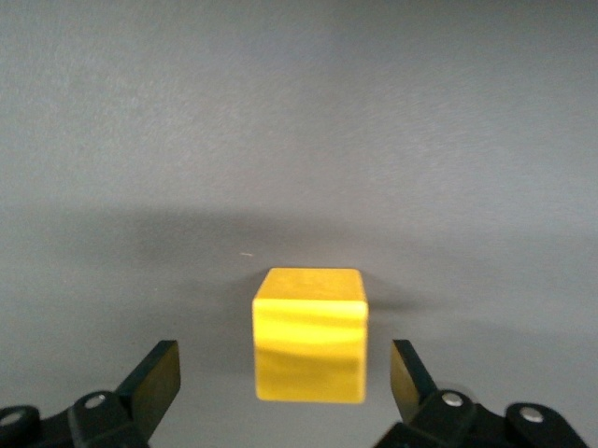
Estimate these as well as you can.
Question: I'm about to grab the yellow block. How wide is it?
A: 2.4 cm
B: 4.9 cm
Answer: B

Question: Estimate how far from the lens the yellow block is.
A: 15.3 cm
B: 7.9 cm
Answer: A

